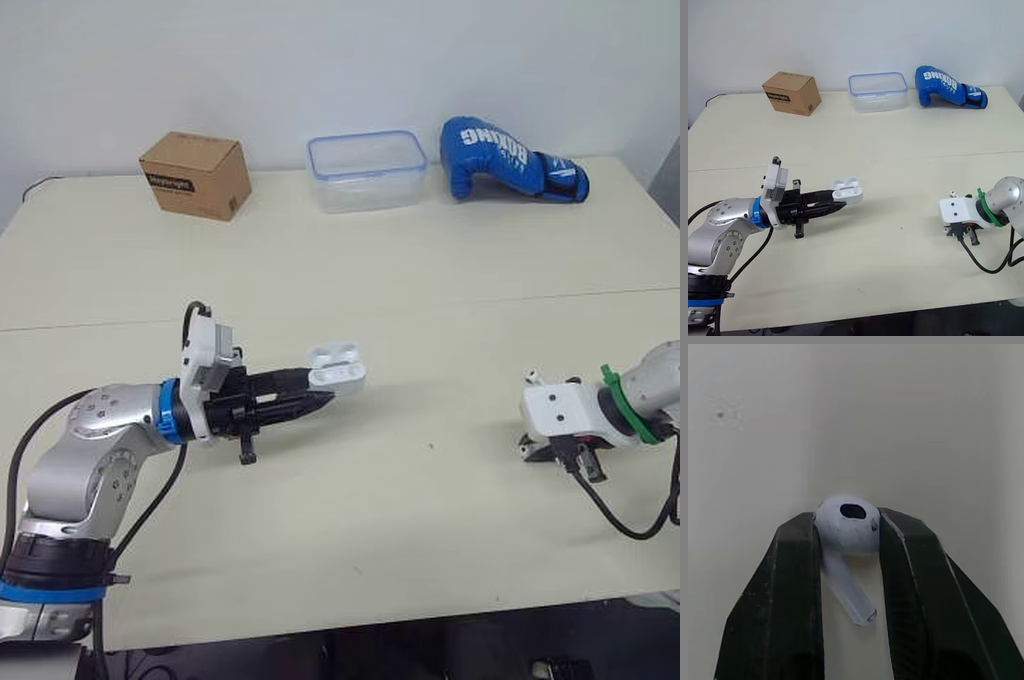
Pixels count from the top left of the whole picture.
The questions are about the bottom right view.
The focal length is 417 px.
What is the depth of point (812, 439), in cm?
10.1
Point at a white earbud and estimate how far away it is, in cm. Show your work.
Pixel: (845, 527)
Edge pixels: (844, 607), (847, 495)
Span in the image = sqrt((847 - 844)^2 + (607 - 495)^2) = 112 px
Physical span ≈ 2.6 cm
Distance from the camera = focal length * physical span / span in the image = 417 * 2.6 / 112 = 9.7 cm
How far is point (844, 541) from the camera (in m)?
0.092
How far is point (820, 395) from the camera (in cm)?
10.1
